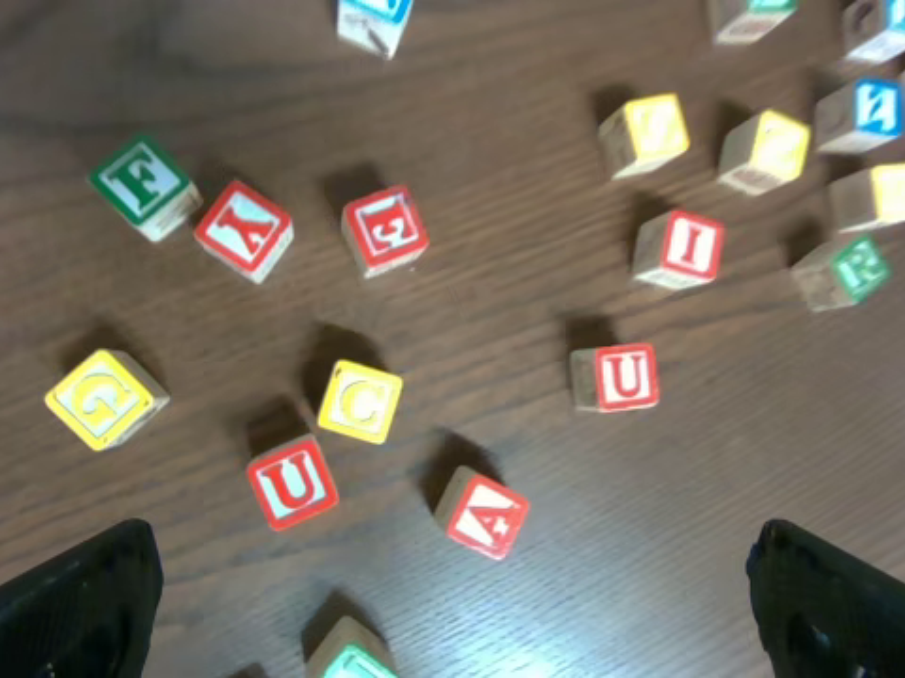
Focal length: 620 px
Packing a shelf left to right in the order shown in the photo, does the yellow-faced cube at pixel (108, 396) go in after or before the red-bordered cube at pixel (246, 228)?
A: before B: after
A: before

I want to add a text label beside the green-faced cube at pixel (140, 179) on its side away from the gripper. Should it go to the right or left of the green-faced cube at pixel (140, 179)?
A: right B: left
B: left

If a robot used the yellow-faced cube at pixel (108, 396)'s position as its estimate of where the red-bordered cube at pixel (246, 228) is, which way would that estimate be off in the image, left or right?
A: right B: left
B: left

If a level laser beam moves upward across the image from its bottom, which of the yellow-faced cube at pixel (108, 396) or the red-lettered cube at pixel (383, 226) does it cross first?
A: the yellow-faced cube B: the red-lettered cube
A: the yellow-faced cube

Moving sideways, through which edge could the green-faced cube at pixel (140, 179) leave the frame after the shorter trip: right or left?
A: right B: left
B: left

Cropping away the lower part of the picture bit by bit, which of the green-faced cube at pixel (140, 179) or the yellow-faced cube at pixel (108, 396) is the last to remain?
A: the yellow-faced cube B: the green-faced cube
B: the green-faced cube

